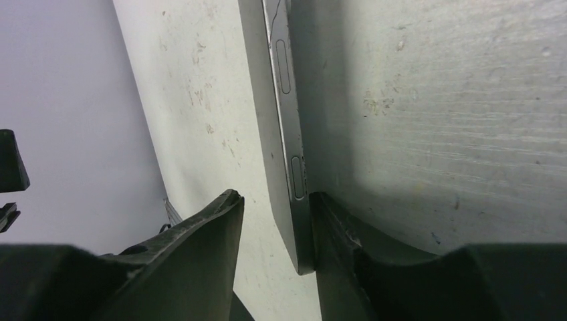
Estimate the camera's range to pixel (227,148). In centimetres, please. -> 25.0 cm.
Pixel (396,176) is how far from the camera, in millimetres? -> 105 mm.
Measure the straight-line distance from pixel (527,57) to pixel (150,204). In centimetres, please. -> 80.4 cm.
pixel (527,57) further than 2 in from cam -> Yes.
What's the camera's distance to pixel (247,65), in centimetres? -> 17.8 cm.
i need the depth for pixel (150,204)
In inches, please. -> 29.5 in.
